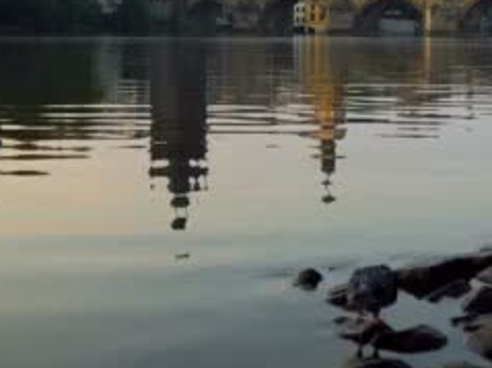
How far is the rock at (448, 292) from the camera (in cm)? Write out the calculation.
Edge pixels: (426, 298), (471, 284)
Physical size ≈ 28.2 cm
Apparent size = √((471 − 426)² + (298 − 284)²) = 47 px
Focal length ≈ 1160 px
Distance = focal length × physical size / apparent size = 1160 × 28.2 / 47 = 696.0 cm
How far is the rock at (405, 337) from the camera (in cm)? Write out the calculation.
Edge pixels: (373, 346), (447, 336)
Physical size ≈ 38.0 cm
Apparent size = √((447 − 373)² + (346 − 336)²) = 75 px
Distance = focal length × physical size / apparent size = 1160 × 38.0 / 75 = 587.7 cm
